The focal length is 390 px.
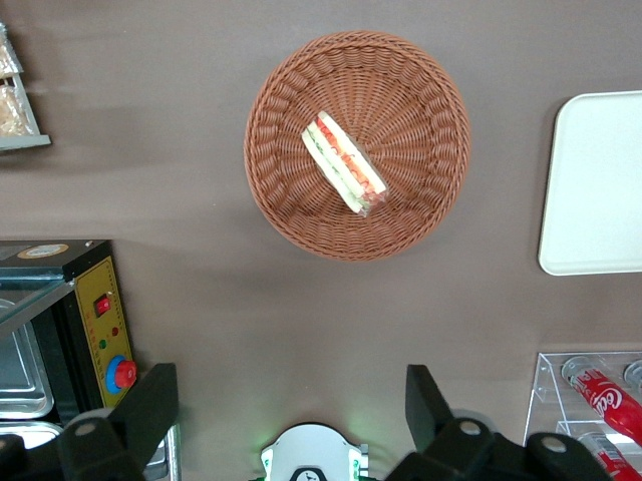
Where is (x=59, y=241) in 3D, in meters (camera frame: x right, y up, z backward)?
(-0.414, 0.007, -0.606)

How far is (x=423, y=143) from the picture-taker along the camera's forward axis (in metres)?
0.542

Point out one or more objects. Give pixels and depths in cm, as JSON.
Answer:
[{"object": "cream tray", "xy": [598, 185], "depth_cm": 56.6}, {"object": "sandwich", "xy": [344, 164], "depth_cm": 47.5}, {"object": "red switch", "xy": [102, 305], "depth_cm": 58.0}, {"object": "round reddish-brown basket", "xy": [291, 100], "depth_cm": 52.4}]

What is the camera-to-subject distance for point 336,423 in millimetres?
718

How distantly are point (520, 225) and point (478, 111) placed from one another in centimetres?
18.4

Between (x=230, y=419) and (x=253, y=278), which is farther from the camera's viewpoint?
(x=230, y=419)

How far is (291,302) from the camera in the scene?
63.8 cm

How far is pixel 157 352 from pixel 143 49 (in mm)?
478

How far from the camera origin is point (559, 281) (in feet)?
2.025

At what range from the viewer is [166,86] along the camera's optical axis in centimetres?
53.4

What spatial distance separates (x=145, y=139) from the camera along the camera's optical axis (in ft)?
1.831

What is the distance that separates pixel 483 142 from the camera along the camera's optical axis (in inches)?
21.66

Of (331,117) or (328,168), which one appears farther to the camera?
(331,117)

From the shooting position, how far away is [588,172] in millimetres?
560

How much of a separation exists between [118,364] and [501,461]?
660 mm

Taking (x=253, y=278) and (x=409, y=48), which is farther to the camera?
(x=253, y=278)

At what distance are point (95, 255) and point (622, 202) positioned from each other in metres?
0.779

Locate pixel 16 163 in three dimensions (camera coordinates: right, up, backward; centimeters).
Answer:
(-45.5, 12.1, -57.3)
